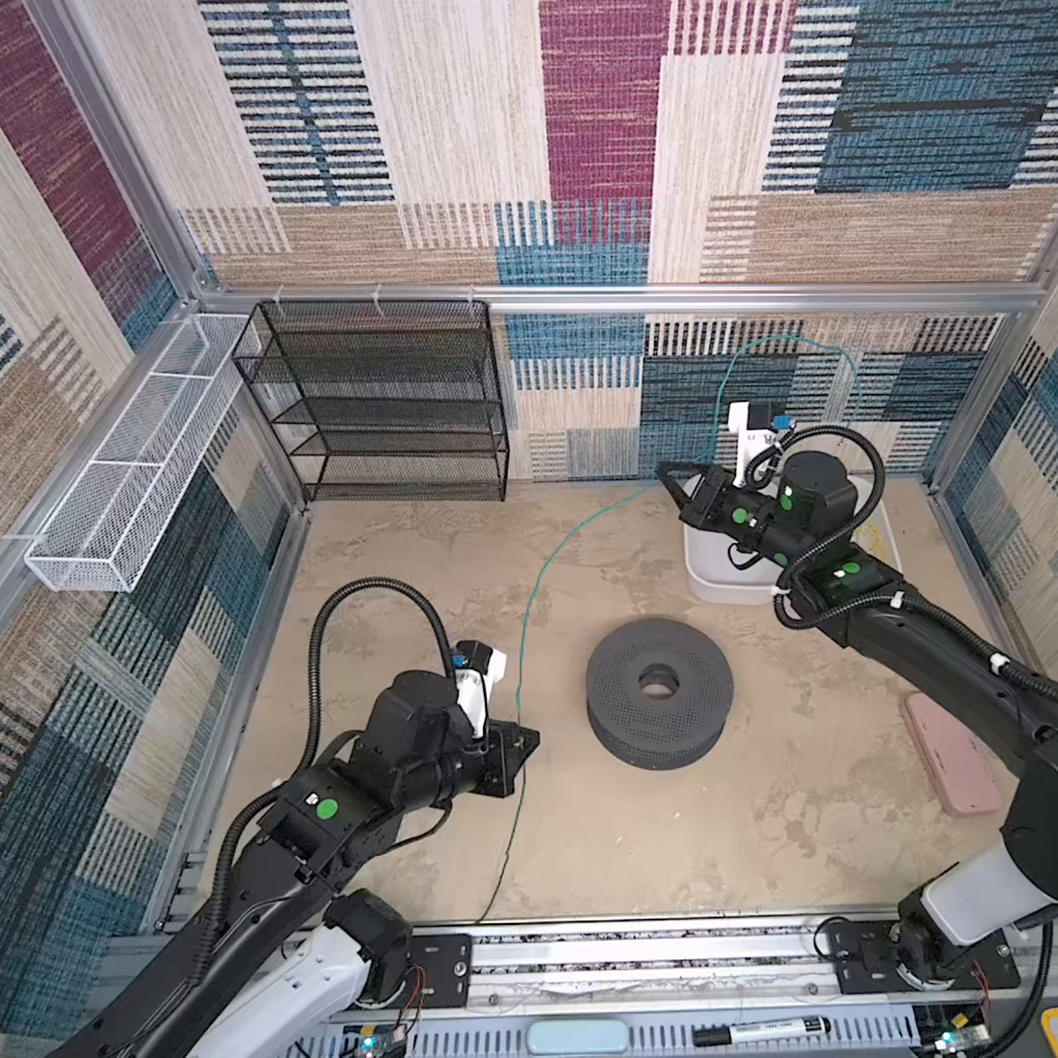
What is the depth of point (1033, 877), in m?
0.488
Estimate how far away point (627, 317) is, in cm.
103.0
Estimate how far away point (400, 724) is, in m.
0.528
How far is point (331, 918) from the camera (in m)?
0.646
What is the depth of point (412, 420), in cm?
116.5
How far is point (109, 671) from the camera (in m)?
0.778
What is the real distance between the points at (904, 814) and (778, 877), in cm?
18.8
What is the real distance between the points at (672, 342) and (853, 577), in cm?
59.2
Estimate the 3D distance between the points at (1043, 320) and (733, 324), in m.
0.457
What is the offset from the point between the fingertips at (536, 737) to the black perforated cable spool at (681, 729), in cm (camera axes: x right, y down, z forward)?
17.5, 2.6, 12.8
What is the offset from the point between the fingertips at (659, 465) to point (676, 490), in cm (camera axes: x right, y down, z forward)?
1.6, 3.1, -2.6
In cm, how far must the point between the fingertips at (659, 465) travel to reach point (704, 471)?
7.0
